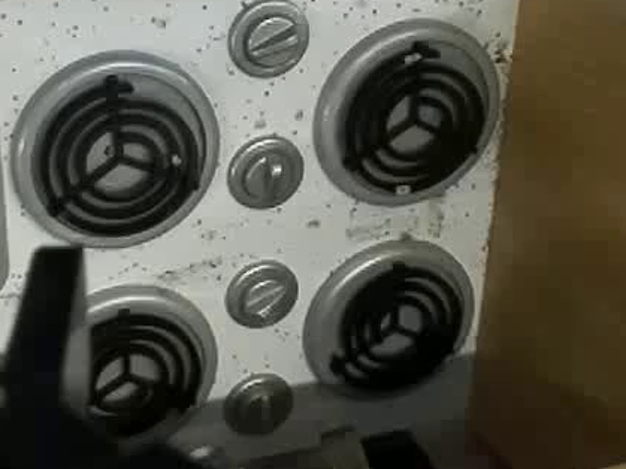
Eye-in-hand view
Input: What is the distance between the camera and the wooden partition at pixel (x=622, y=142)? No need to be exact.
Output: 26 in
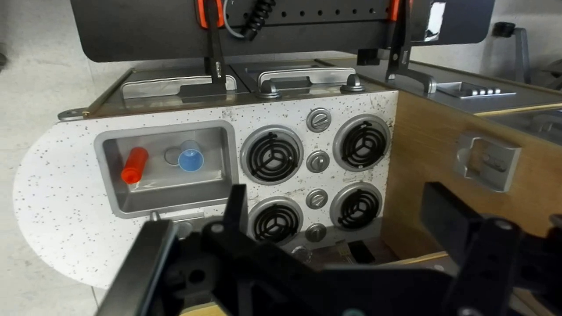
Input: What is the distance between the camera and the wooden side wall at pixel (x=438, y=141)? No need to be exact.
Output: 22 in
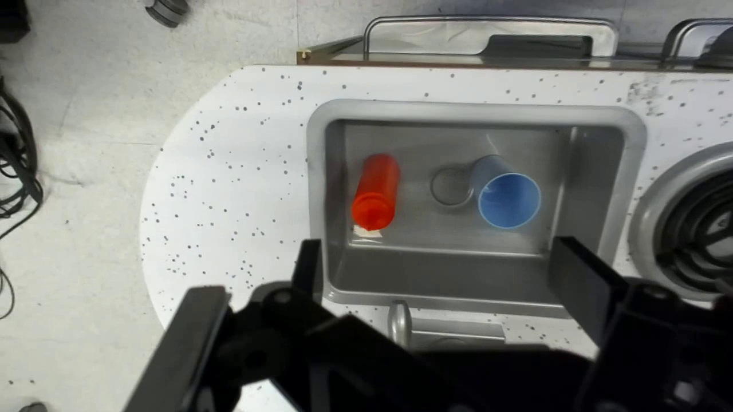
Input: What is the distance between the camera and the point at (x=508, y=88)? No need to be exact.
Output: 12 in
